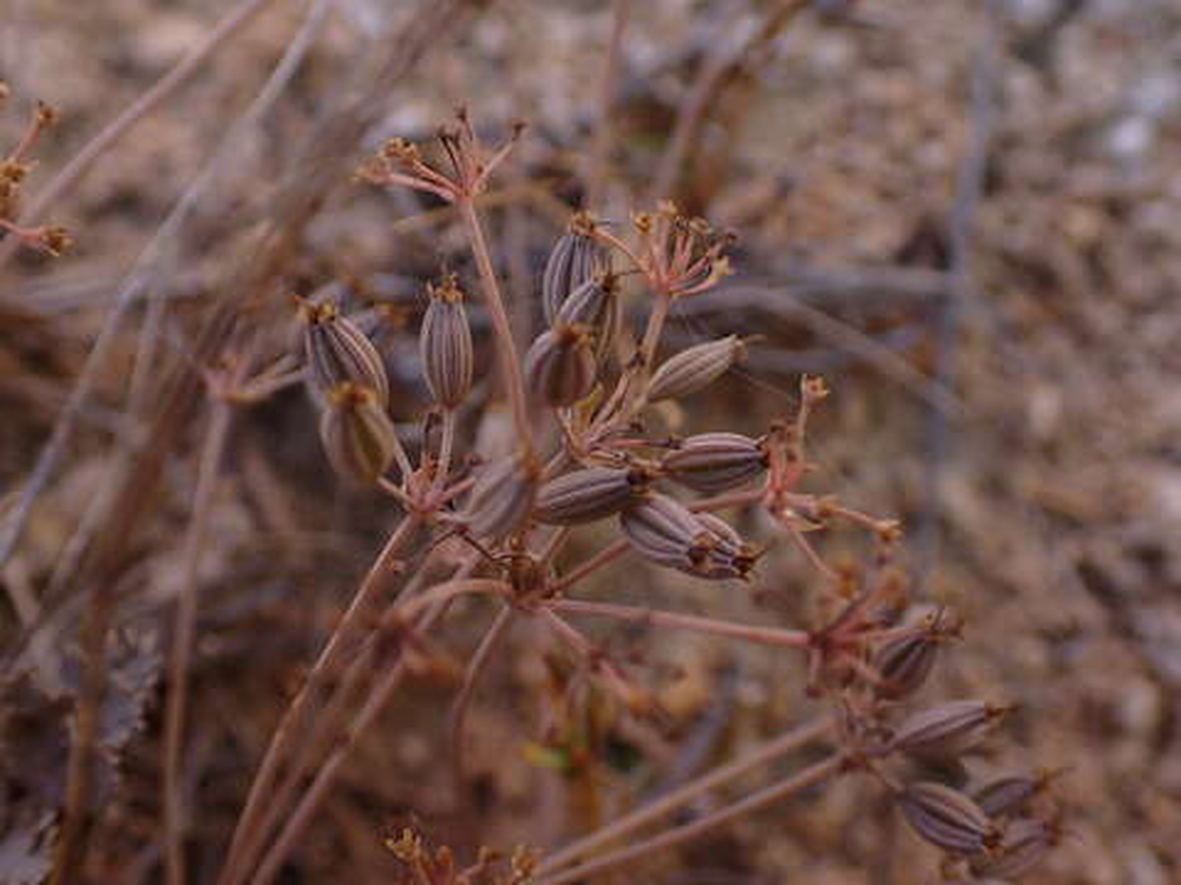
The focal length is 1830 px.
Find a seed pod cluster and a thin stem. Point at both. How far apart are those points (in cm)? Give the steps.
Seed pod cluster: at (685, 539), depth: about 7.9 cm
Thin stem: at (687, 792), depth: about 9.3 cm
Offset across the image: about 1.4 cm
Depth offset = 9.3 - 7.9 = 1.4 cm
Straight-line distance = sqrt(offset across the image^2 + depth offset^2) = sqrt(1.4^2 + 1.4^2) = 2.0 cm
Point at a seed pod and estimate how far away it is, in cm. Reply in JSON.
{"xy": [446, 345], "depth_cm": 8.3}
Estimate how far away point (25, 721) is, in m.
0.094
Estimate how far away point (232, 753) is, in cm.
11.1
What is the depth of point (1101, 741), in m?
0.125
